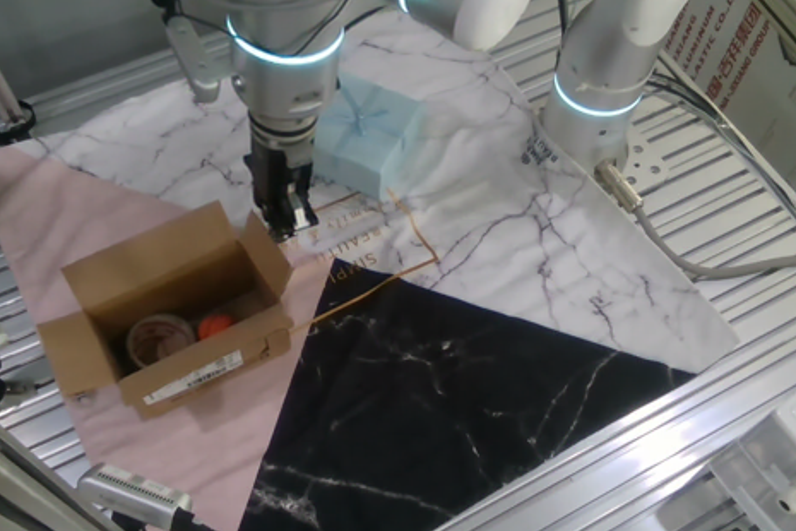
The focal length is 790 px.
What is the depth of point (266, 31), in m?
0.641
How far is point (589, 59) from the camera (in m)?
1.013
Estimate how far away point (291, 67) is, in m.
0.673
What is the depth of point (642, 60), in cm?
100.3
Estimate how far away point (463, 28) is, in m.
0.650
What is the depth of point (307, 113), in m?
0.728
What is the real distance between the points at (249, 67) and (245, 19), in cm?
5.0
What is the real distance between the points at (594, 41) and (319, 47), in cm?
46.5
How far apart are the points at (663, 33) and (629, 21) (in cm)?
7.1
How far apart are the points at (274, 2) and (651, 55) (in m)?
0.577
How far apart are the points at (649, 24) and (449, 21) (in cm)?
39.4
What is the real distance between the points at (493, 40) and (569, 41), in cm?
41.2
